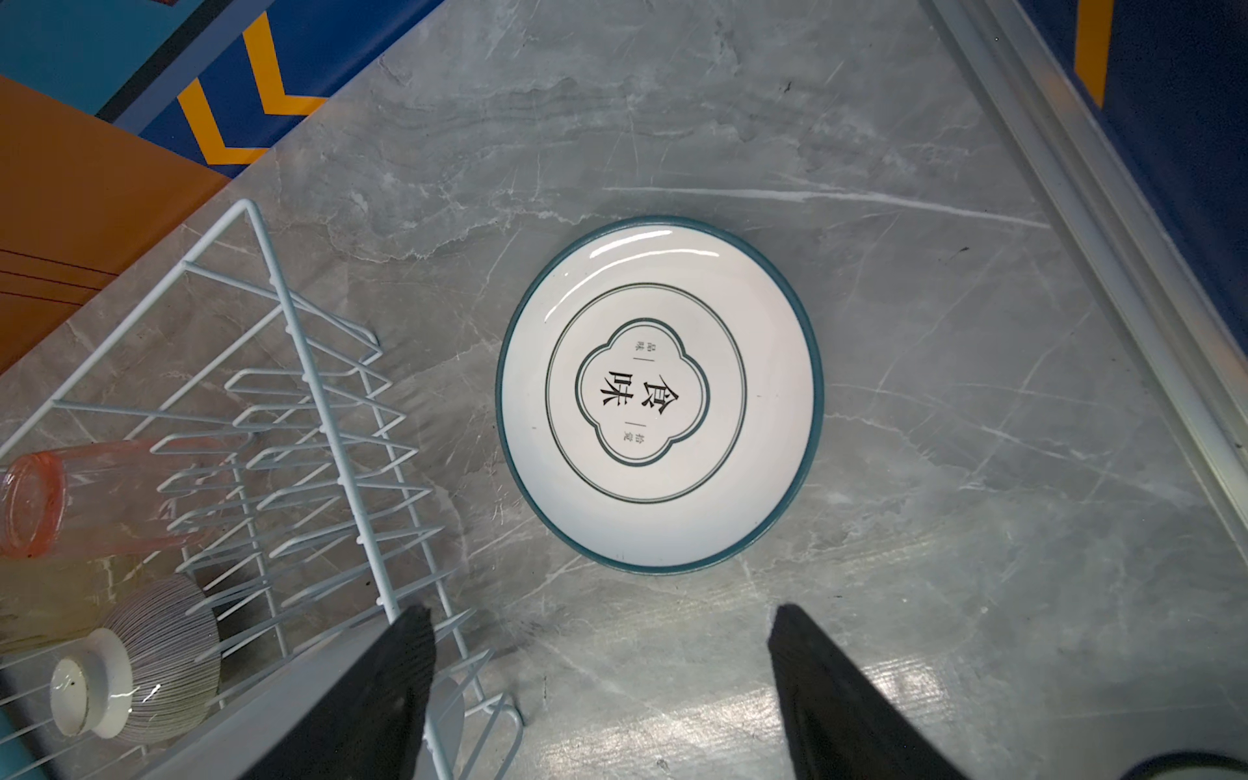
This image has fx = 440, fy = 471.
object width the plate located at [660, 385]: 18 cm
